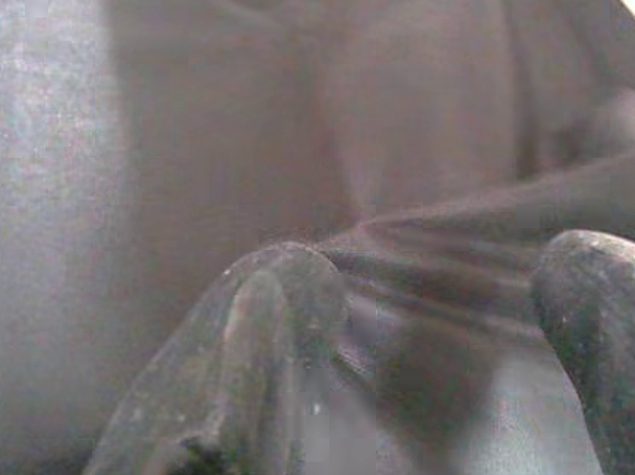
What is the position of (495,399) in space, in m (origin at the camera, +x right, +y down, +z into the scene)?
(0.033, 0.030, 0.106)

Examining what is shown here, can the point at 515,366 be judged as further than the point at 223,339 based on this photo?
Yes

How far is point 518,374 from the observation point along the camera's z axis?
0.352 ft

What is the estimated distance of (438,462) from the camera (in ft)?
0.356

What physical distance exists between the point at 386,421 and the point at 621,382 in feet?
0.183

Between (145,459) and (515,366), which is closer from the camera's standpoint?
(145,459)

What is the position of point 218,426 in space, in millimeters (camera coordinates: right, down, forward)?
(-10, 19, 60)

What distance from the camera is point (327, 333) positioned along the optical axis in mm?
95

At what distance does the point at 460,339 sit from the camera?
113mm

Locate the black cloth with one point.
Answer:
[202,97]

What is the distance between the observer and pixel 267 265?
82mm

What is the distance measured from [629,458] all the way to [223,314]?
1.99 inches

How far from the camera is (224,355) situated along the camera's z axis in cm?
6.6

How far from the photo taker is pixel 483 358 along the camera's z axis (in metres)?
0.110

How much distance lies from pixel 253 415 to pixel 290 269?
24mm

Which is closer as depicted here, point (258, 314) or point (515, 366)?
point (258, 314)

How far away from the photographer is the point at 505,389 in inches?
4.19

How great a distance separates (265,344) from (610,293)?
0.043 m
